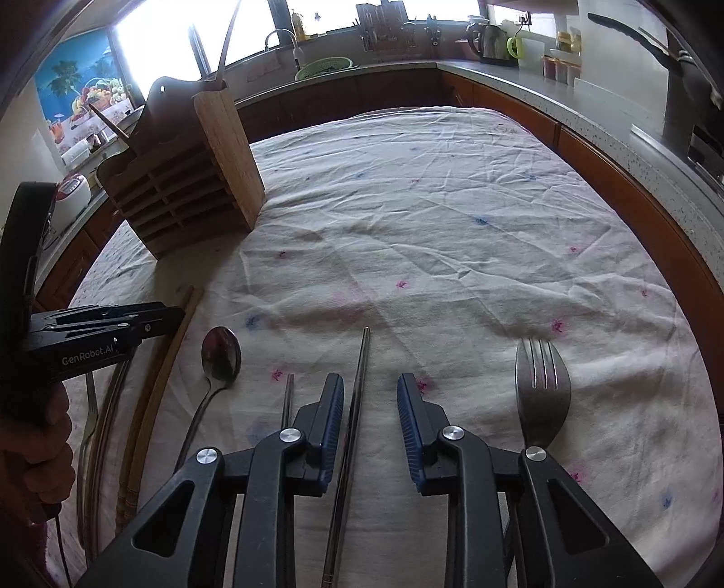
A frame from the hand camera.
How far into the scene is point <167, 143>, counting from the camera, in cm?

15.2 cm.

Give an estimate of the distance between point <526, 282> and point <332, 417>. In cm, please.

13.2 cm.

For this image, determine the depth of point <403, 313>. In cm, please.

15.1 cm.

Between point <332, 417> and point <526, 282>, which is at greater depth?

Point <526, 282>.

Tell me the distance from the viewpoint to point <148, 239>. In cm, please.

23.0 cm.

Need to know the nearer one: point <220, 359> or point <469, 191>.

Point <220, 359>.

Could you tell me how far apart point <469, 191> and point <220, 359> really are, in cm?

22.3 cm.

